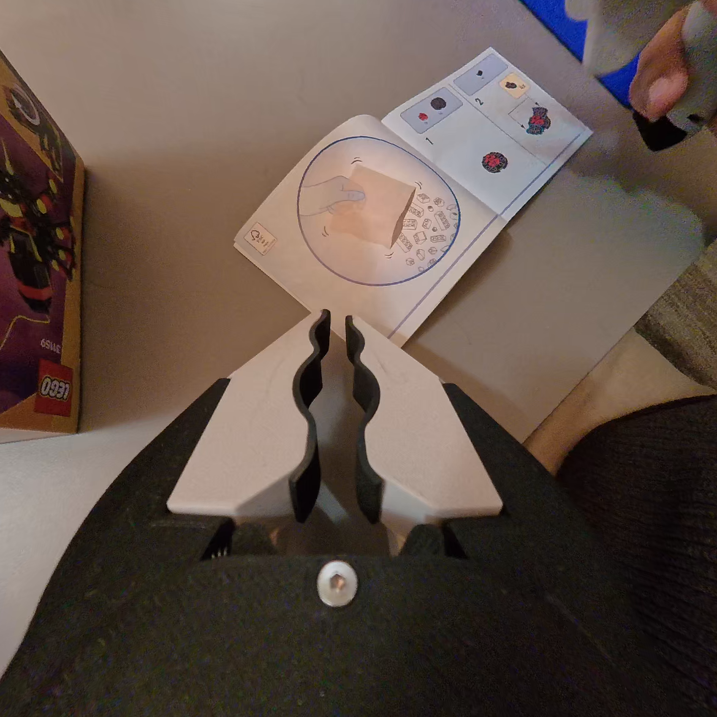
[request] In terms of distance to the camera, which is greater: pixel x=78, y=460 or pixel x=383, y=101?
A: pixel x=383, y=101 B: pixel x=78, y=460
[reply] A
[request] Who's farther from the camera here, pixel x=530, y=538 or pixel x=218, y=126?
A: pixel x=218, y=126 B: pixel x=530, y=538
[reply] A
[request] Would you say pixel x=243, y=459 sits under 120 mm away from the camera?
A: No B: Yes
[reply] B
